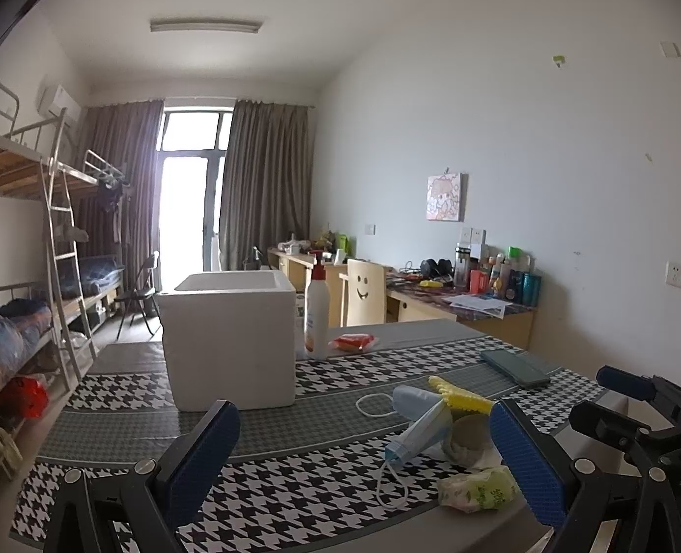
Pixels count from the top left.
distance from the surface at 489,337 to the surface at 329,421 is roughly 54 cm
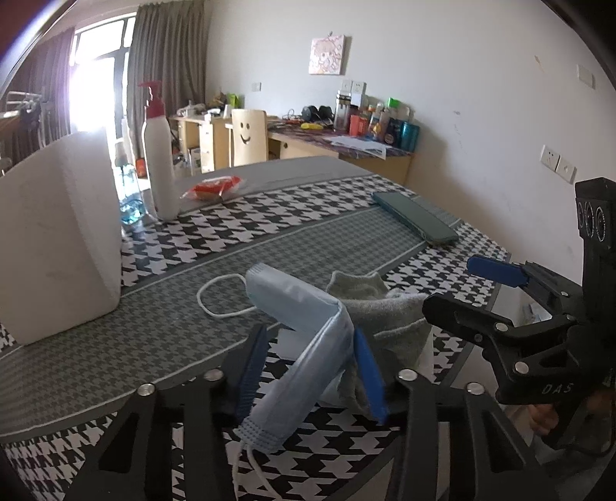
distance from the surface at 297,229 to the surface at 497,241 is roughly 106 cm
